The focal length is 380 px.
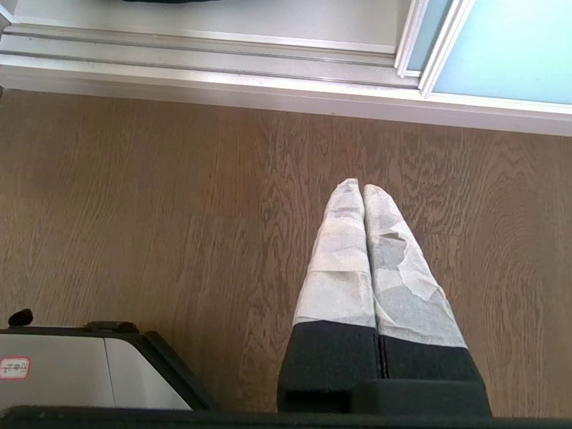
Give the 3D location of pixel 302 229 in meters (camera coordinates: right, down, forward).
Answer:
(0.032, 0.026, 0.695)

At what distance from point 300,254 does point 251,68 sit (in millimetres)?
347

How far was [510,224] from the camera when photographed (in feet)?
2.186

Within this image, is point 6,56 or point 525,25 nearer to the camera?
point 525,25

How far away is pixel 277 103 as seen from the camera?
0.737 meters

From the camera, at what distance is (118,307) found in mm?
689

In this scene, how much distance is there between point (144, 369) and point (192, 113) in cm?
50.3

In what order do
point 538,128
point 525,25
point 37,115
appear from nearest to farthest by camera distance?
point 525,25
point 538,128
point 37,115

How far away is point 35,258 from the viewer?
723 mm

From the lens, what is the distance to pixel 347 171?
71.5 cm

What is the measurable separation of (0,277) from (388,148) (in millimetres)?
733

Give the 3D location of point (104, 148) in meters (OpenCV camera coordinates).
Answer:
(-0.342, -0.125, 0.765)

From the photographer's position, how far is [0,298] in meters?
0.711

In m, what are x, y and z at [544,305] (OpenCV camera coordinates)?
(0.455, 0.162, 0.630)

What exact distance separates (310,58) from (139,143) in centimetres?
36.1

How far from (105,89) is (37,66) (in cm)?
11.2

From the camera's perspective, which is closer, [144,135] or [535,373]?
[535,373]

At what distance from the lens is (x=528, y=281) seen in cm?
64.1

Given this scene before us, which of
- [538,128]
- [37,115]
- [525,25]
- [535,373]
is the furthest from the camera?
[37,115]

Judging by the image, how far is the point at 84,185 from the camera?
750 millimetres

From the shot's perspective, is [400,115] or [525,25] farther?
[400,115]

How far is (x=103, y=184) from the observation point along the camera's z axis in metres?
0.747

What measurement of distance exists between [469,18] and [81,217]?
0.711m
